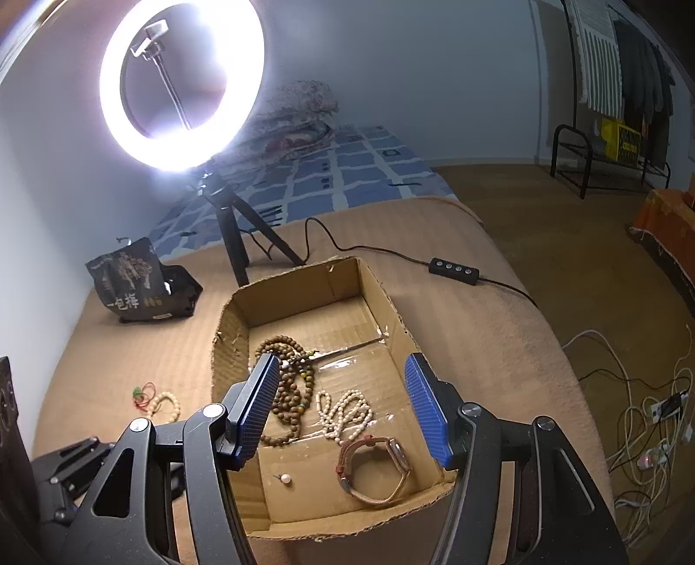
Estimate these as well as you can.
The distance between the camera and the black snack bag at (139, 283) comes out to 35.0 centimetres.
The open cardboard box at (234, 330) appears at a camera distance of 28.8 centimetres.
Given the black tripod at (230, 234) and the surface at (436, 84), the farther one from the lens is the surface at (436, 84).
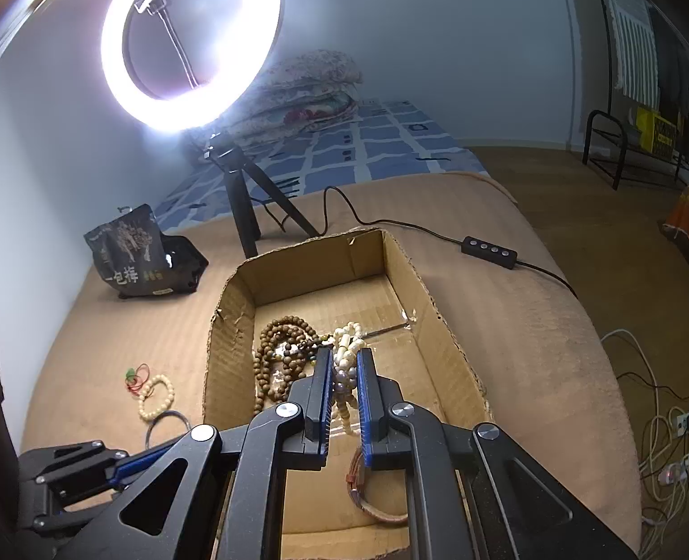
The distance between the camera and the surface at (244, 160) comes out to 28.8 centimetres.
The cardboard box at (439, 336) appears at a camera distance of 18.6 centimetres.
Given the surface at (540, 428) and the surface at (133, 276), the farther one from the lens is the surface at (133, 276).
